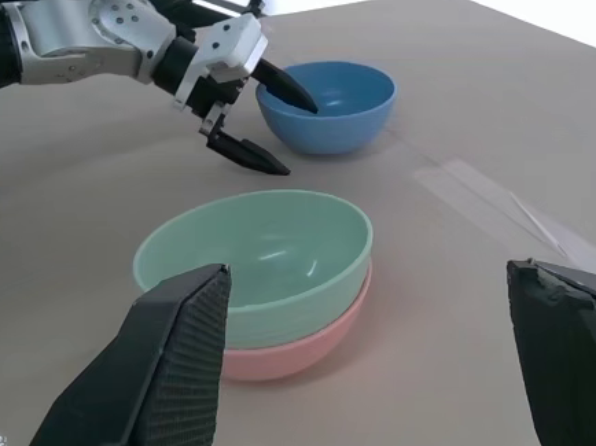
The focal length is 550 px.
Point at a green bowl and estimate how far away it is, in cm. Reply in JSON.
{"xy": [294, 247], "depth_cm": 35.6}
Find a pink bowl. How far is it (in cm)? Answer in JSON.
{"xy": [258, 364], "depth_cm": 27.1}
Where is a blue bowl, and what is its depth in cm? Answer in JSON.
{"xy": [352, 95], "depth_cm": 54.5}
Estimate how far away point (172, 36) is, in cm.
43.2
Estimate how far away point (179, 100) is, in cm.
43.7
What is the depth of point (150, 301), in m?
0.078
